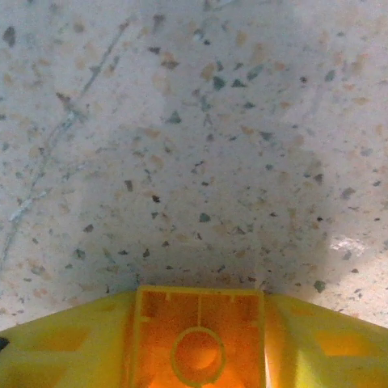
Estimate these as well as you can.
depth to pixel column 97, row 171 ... 7.5 centimeters
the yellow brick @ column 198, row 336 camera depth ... 8.3 centimeters
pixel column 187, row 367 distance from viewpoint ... 8.4 centimeters
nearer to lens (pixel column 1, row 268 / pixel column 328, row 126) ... pixel column 328, row 126
